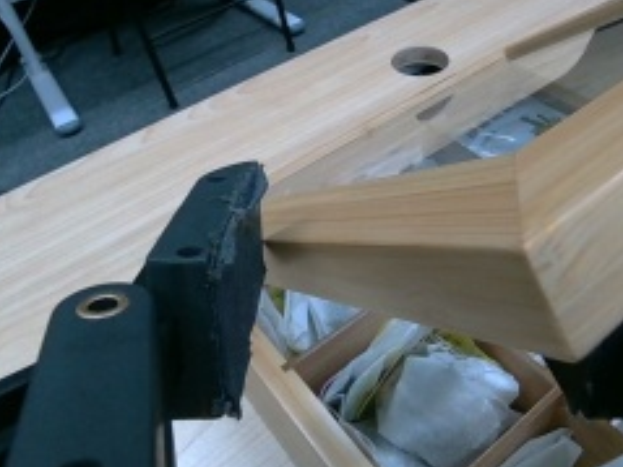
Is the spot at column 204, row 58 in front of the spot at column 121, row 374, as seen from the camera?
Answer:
No.
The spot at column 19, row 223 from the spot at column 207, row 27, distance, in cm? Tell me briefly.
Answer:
About 178.6 centimeters apart.
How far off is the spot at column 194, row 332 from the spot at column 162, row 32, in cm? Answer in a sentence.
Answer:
It's about 212.7 centimeters.
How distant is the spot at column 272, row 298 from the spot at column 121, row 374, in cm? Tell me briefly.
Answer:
Roughly 19.0 centimeters.
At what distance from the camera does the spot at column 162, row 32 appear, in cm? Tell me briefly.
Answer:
Approximately 201.8 centimeters.
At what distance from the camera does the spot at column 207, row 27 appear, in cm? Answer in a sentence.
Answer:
It's 202.4 centimeters away.
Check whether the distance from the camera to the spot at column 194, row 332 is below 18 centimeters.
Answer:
Yes.
